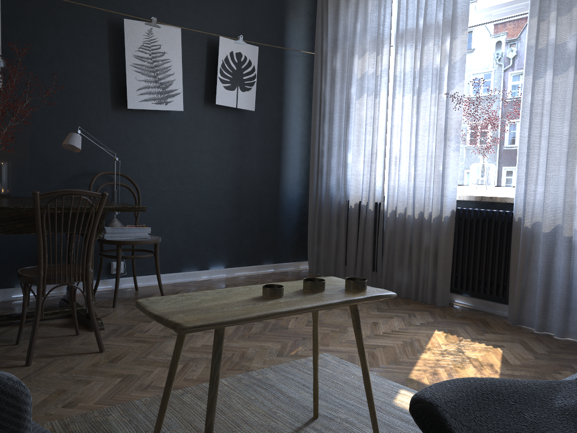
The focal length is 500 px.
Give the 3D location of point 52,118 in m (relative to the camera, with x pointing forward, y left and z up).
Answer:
(3.57, 1.68, 0.76)

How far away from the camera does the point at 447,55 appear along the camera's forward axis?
3636 mm

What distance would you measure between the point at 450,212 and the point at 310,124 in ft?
6.35

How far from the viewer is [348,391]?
6.99ft

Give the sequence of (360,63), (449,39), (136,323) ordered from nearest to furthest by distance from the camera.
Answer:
(136,323) < (449,39) < (360,63)

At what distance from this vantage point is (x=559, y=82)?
9.89 ft

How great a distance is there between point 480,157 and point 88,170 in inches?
115

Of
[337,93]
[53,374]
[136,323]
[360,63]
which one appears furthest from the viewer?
[337,93]

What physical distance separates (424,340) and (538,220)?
3.60ft

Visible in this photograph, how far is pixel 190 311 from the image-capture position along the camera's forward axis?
1.27 m

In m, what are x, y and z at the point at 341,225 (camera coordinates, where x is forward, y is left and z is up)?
(4.54, -0.48, -0.01)

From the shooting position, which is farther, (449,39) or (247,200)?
(247,200)

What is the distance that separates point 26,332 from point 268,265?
8.01ft

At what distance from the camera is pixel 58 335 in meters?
2.75

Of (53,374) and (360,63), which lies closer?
(53,374)

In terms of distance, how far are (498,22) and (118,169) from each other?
310 cm

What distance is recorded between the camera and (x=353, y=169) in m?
4.41

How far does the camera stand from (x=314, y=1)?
16.3ft

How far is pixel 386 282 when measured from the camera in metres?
4.14

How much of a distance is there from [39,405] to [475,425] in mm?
1928

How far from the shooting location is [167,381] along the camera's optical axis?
4.71 ft

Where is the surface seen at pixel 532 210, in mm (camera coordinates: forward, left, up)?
(3166, -1548, 92)

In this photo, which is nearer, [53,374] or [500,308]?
[53,374]
